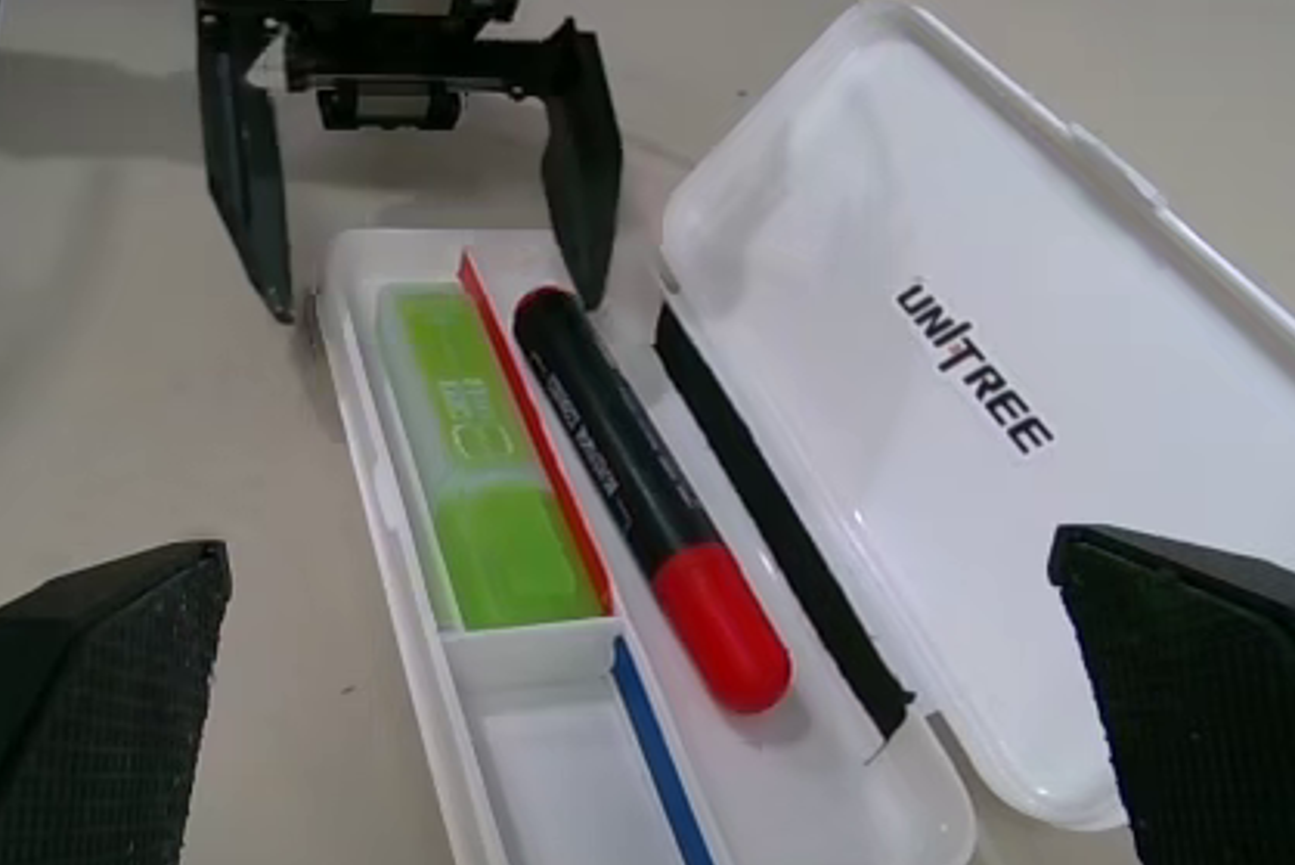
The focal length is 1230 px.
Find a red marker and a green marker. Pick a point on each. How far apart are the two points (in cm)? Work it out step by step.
Red marker: at (698, 584), depth ≈ 23.8 cm
Green marker: at (497, 522), depth ≈ 23.9 cm
Difference across the image ≈ 4.1 cm
Depth difference = 23.9 − 23.8 = 0.1 cm
Total distance = √(difference across the image² + depth difference²) = √(4.1² + 0.1²) = 4.1 cm
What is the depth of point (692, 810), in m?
0.206
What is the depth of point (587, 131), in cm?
32.2
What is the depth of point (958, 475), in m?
0.244
